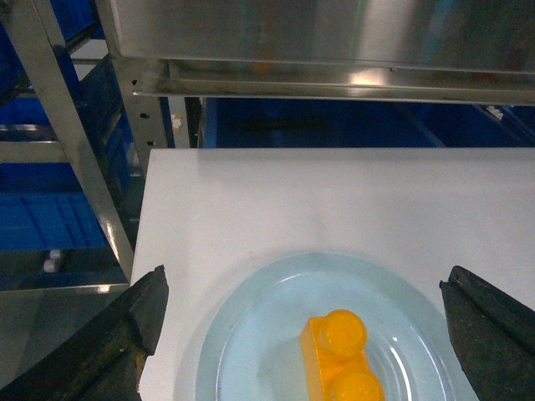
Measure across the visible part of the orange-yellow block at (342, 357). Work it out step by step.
Actual span ≈ 3.8 cm
Opposite edges: (305, 364), (365, 354)
Span in the image = sqrt((365 - 305)^2 + (364 - 354)^2) = 61 px
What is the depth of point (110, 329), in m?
0.073
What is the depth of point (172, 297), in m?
0.252
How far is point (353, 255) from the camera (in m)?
0.270
